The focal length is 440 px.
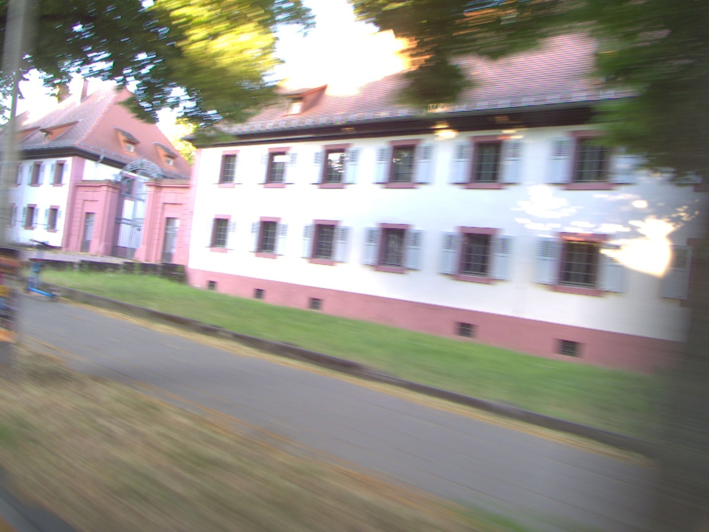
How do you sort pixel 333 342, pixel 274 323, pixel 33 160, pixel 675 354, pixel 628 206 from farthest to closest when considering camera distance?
1. pixel 33 160
2. pixel 628 206
3. pixel 274 323
4. pixel 333 342
5. pixel 675 354

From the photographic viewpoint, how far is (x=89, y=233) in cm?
2821

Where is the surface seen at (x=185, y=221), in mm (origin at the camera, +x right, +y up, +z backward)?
(-8683, 2199, -22594)

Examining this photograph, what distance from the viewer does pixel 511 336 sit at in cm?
1359

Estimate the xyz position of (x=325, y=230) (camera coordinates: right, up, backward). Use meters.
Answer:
(-1.42, 1.67, -21.75)

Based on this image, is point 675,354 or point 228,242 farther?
point 228,242

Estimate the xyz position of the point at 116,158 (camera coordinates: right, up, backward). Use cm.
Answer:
(-1621, 706, -3005)

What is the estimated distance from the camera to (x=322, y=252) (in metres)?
18.0

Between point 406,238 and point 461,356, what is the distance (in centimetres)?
983

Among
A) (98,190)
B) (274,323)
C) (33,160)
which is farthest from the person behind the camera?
(33,160)

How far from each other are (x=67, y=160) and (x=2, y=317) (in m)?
30.2

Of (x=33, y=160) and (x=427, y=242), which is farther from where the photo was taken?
(x=33, y=160)

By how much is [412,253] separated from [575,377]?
8.24 meters

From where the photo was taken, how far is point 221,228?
21336mm

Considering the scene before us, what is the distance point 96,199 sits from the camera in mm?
27268

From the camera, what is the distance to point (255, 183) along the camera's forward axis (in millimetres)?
19831

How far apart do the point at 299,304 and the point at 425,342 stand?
8.37 m

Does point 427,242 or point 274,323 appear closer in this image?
point 274,323

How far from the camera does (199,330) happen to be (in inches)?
306

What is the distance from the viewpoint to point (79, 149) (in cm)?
2785

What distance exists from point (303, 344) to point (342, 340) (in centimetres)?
101

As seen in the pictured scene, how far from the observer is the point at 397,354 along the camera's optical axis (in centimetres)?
838

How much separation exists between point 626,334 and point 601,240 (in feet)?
8.67
